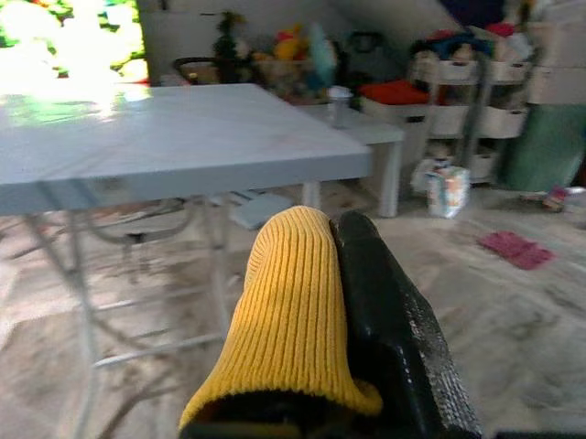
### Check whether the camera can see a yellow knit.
Yes

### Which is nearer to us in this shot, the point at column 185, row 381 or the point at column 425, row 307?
The point at column 425, row 307

